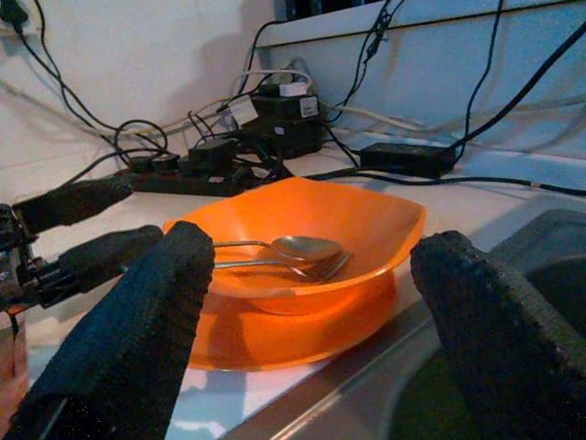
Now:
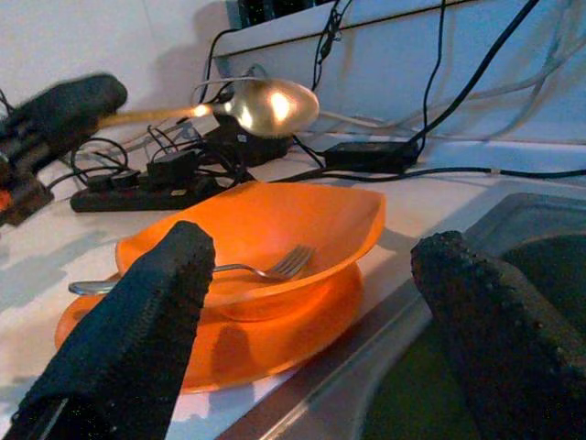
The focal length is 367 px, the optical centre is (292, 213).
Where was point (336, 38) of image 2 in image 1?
[384, 38]
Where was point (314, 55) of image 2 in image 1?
[359, 53]
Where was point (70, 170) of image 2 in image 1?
[113, 150]
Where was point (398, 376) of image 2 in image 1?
[427, 377]
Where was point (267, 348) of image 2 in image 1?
[302, 338]
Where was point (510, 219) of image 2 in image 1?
[547, 235]
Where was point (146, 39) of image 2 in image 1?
[193, 27]
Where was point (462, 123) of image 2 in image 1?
[505, 133]
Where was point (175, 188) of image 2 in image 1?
[213, 175]
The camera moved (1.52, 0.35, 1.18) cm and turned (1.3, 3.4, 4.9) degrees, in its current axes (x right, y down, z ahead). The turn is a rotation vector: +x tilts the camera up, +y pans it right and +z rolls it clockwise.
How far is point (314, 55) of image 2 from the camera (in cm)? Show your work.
Same point in image 1: (359, 53)
Lens distortion: small
Corrected for the turn = (359, 53) rotated by (-1.3, -3.4, -4.9) degrees = (323, 60)
Parallax in x = 323 - 314 = 9 px, too small to triangulate
Estimated depth ~ 60.0 cm
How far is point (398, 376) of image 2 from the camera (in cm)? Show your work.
Same point in image 1: (427, 377)
Lens distortion: small
Corrected for the turn = (427, 377) rotated by (-1.3, -3.4, -4.9) degrees = (418, 372)
Parallax in x = 418 - 398 = 20 px
Pixels from centre = 418 - 292 = 126 px
Depth = (focal length * move right - pixels from centre * move ahead) / parallax = (367 * 1.52 - 126 * 1.18) / 20 = (557.84 - 148.68) / 20 = 409.16 / 20 = 20.5 cm
